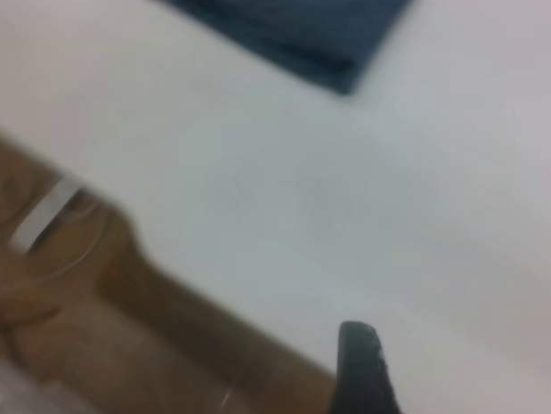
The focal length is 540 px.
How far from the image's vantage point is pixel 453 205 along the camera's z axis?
43.0 cm

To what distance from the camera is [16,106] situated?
1.596 feet

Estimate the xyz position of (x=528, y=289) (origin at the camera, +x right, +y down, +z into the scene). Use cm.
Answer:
(18.4, 6.0, 39.8)

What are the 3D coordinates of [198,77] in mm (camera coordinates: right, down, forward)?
(-70, -117, 495)

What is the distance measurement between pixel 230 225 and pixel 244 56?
0.564 ft

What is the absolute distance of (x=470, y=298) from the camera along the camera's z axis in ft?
1.301

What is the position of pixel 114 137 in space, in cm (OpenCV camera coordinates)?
(-13.9, -6.0, 46.8)

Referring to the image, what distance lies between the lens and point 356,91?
0.483 metres

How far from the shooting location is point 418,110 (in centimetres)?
47.1

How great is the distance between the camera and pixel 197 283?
16.05 inches

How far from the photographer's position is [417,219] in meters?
0.426

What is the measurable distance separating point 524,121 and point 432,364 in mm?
225

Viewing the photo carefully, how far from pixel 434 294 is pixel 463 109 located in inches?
6.68

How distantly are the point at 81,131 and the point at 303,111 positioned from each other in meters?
0.194

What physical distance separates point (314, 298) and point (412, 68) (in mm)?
233

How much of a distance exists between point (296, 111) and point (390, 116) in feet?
0.264

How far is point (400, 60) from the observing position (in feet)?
1.627

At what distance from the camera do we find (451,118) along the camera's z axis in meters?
0.466
